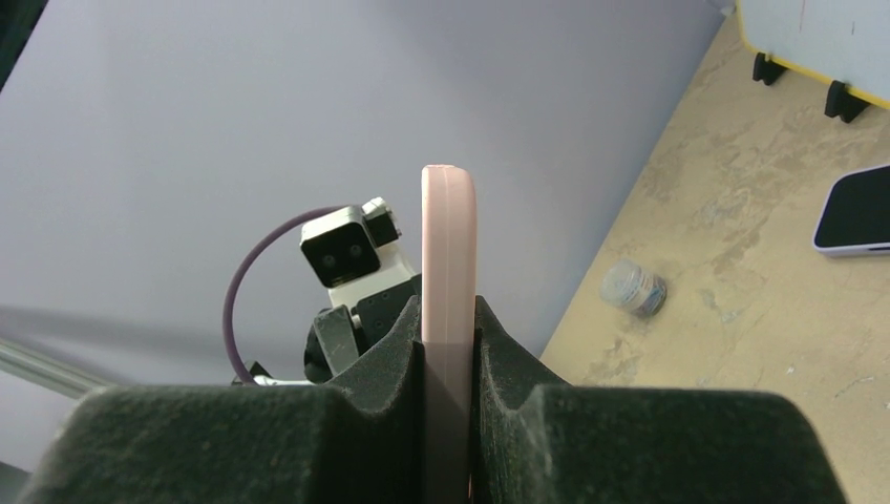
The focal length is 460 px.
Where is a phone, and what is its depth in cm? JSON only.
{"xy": [855, 210], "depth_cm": 35.2}
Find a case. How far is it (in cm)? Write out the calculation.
Location: (449, 232)
Edges: (421, 334), (473, 334)
Apparent size = 473 - 421 = 52 px
True size: about 1.2 cm
Distance = focal length * true size / apparent size = 460 * 1.2 / 52 = 10.6 cm
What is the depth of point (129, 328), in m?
0.732
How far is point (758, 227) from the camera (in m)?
0.453
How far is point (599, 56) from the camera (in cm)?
73.8
